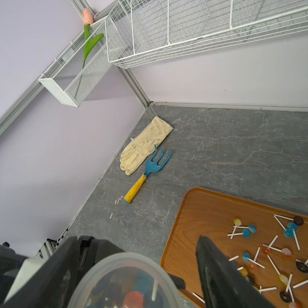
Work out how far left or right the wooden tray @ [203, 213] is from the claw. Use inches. Right: 6.5 inches.
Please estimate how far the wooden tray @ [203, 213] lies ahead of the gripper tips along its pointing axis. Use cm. 25.6 centimeters.
